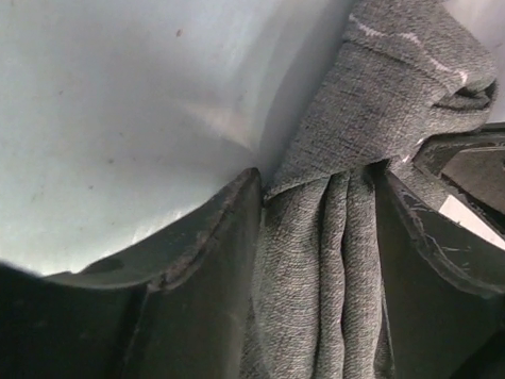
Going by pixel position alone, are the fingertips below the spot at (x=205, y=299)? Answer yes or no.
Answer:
no
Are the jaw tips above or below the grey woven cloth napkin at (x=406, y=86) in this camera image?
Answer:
below
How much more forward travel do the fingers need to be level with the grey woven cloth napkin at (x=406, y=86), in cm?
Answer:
1.9 cm
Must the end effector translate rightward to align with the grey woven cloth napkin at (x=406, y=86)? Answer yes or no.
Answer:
yes
